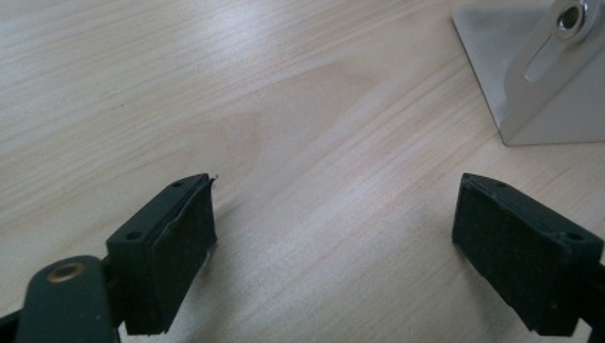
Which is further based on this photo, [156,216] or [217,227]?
[217,227]

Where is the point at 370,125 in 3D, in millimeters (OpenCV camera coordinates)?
(27, -19, 126)

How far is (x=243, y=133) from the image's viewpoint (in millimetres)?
124

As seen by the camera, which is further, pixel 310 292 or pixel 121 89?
pixel 121 89

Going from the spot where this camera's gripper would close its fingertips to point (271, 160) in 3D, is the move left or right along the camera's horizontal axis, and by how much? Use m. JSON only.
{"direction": "left", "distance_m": 0.021}

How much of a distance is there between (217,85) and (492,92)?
12.0cm

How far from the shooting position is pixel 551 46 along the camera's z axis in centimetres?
9.6

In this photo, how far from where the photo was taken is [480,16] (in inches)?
6.22

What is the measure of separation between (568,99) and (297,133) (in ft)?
0.295

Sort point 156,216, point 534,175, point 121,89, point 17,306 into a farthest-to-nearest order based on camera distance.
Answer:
1. point 121,89
2. point 534,175
3. point 17,306
4. point 156,216

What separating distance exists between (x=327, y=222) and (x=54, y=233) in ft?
0.303

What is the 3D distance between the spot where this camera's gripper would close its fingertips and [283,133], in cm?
3.0

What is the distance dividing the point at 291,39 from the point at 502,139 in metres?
0.103

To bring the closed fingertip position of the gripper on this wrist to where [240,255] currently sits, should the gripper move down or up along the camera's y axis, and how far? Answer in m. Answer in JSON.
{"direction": "down", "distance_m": 0.020}

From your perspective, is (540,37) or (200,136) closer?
(540,37)

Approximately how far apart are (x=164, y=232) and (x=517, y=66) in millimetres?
123

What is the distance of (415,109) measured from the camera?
0.427 ft

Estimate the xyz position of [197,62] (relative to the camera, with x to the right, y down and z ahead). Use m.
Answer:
(-0.049, -0.051, 0.143)

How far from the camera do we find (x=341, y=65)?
0.143 metres

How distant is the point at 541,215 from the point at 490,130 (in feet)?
0.233

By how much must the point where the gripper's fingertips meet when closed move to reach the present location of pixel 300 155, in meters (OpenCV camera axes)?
(-0.011, -0.014, 0.006)

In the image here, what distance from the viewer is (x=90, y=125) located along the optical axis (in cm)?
12.6

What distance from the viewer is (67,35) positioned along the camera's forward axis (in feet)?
0.498

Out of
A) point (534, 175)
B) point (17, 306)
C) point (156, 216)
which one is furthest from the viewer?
point (534, 175)

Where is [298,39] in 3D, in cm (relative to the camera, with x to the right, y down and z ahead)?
(-0.2, -6.5, 15.1)

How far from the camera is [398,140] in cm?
12.3

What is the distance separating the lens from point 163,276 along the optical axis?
6.2cm
